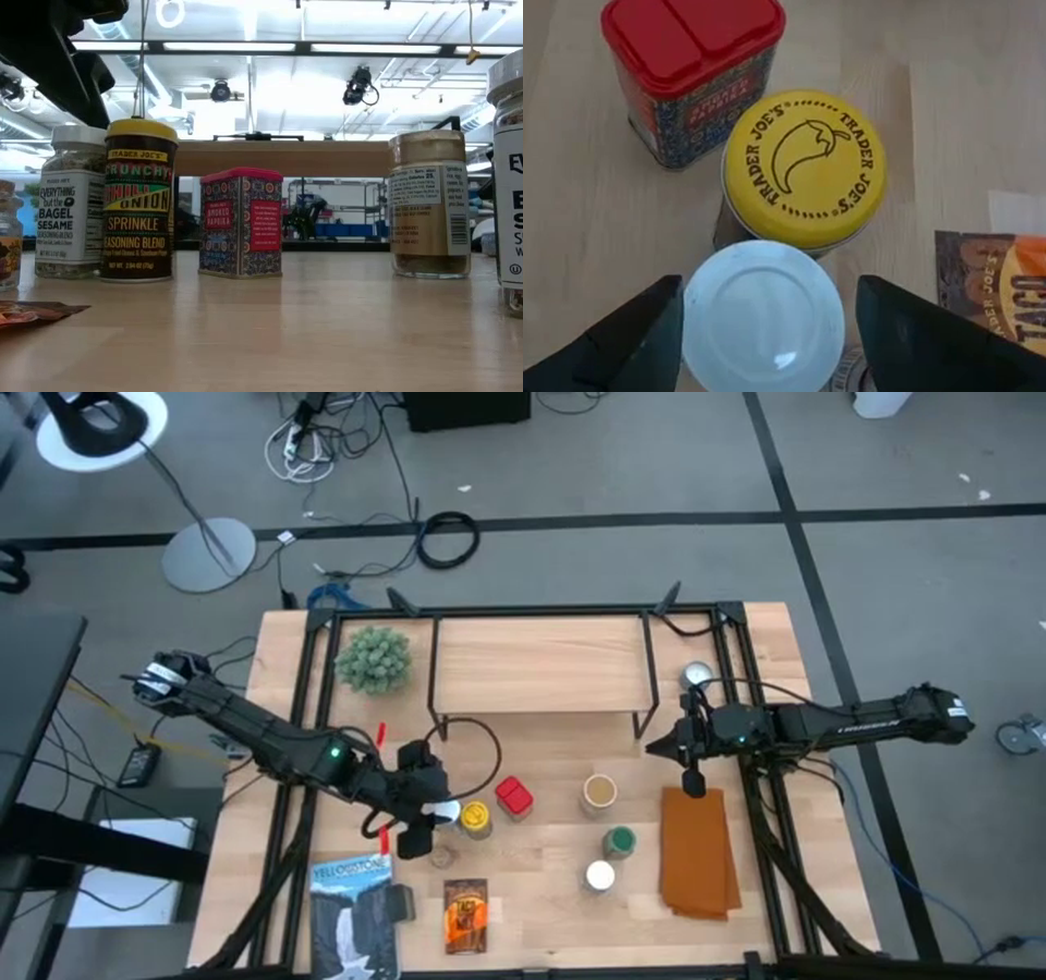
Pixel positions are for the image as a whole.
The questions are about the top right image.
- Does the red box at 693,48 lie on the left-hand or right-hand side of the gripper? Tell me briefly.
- From what I can see, left.
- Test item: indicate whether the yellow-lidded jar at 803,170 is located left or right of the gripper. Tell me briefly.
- Should be right.
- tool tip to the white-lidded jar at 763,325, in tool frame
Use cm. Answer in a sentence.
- I'd say 0.2 centimetres to the left, 1.1 centimetres down and 0.5 centimetres forward.
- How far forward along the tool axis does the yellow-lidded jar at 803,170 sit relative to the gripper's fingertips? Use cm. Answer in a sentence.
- The yellow-lidded jar at 803,170 is 3.1 centimetres ahead.
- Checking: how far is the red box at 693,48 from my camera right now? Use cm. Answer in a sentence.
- Its depth is about 16.9 centimetres.
